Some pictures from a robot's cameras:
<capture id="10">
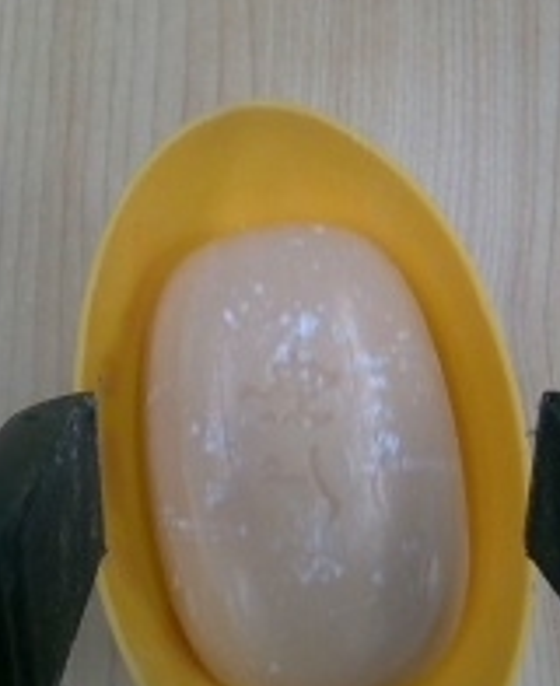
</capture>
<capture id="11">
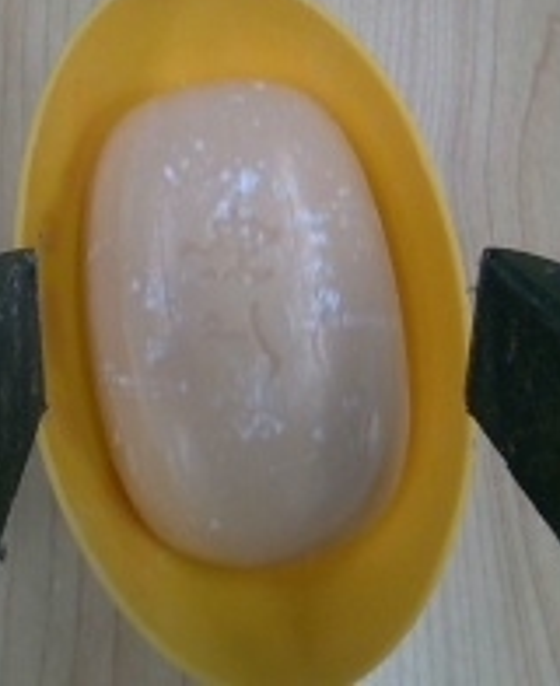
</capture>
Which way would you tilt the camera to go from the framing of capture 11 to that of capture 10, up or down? up
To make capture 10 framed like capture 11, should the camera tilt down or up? down
